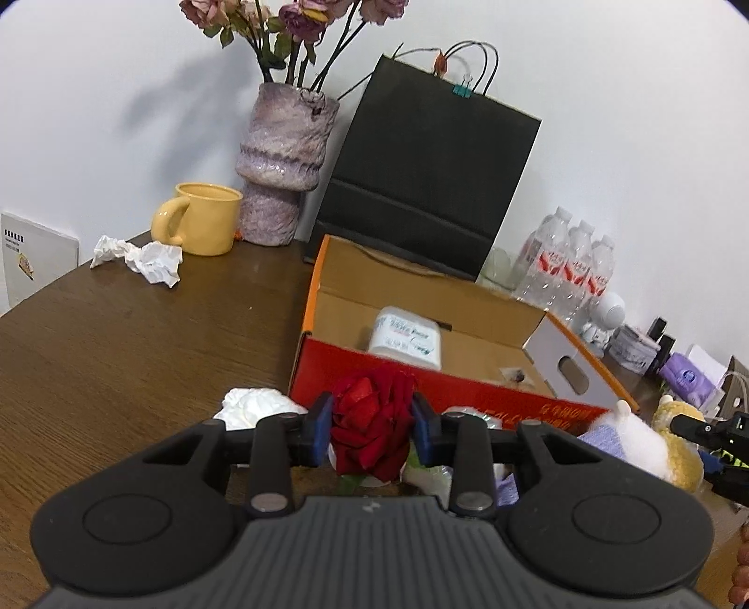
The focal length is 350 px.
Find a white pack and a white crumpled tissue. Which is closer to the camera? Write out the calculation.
White pack: at (406, 335), depth ~ 30.6 cm
White crumpled tissue: at (255, 405), depth ~ 19.5 cm
Compare the depths: 19.5 < 30.6
Closer: white crumpled tissue
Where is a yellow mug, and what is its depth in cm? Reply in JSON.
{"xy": [201, 225], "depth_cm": 38.8}
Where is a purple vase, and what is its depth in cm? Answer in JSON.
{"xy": [281, 164], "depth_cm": 44.4}
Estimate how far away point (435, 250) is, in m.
0.507
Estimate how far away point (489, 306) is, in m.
0.454
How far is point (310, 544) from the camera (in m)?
0.048
